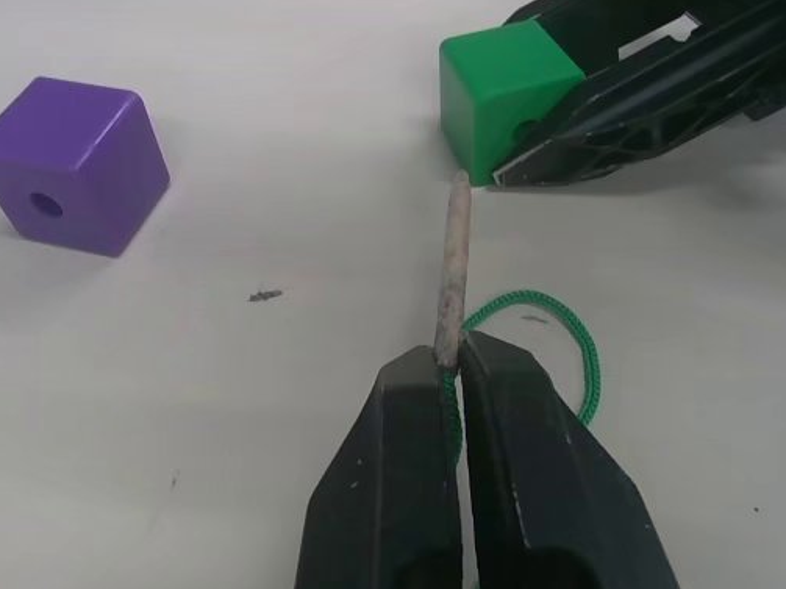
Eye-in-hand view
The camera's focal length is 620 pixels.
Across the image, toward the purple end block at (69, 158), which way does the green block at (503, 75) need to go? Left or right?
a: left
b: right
a
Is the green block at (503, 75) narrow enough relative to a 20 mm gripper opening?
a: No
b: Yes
a
